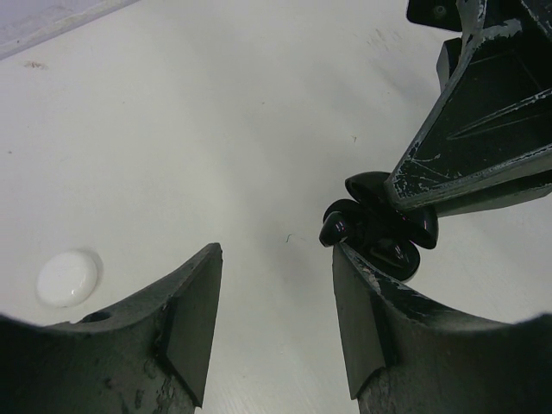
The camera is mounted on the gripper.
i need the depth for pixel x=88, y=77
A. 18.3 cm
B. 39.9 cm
B
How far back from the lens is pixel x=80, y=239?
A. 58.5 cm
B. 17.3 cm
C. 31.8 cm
C
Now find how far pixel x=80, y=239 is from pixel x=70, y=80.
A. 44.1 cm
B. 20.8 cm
B
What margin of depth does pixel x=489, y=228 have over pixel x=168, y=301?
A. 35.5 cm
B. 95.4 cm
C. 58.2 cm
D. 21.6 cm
D
